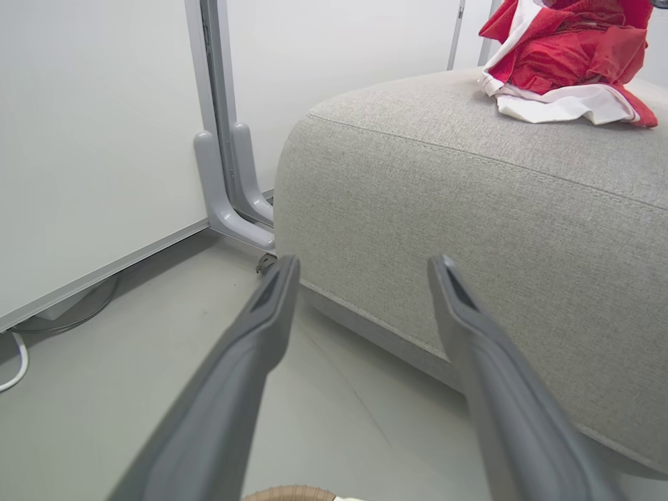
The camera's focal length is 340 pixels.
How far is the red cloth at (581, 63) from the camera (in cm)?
34.0
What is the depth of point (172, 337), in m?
0.51
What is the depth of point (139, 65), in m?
0.45
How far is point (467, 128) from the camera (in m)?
0.31
